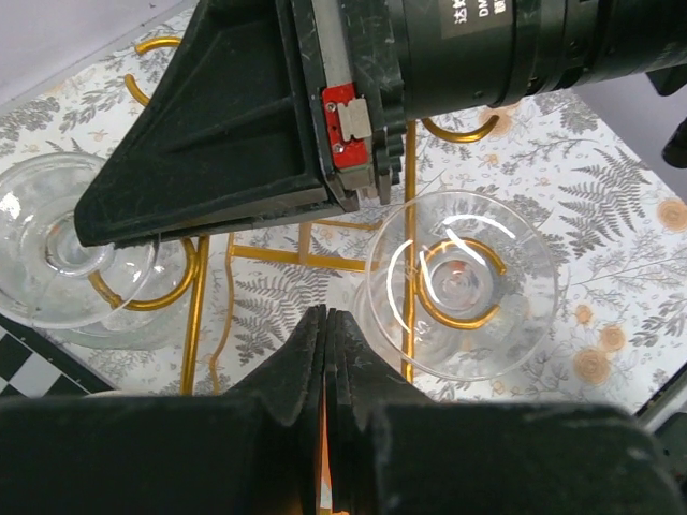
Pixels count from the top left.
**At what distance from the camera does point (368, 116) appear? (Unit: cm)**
~10.8 centimetres.

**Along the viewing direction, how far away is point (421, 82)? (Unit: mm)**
~125 millimetres.

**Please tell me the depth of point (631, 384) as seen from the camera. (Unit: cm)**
~49.5 centimetres.

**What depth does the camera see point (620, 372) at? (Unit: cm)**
~49.7 centimetres.

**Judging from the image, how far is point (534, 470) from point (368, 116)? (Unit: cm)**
~9.1 centimetres.

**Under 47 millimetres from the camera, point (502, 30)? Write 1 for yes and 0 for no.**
0

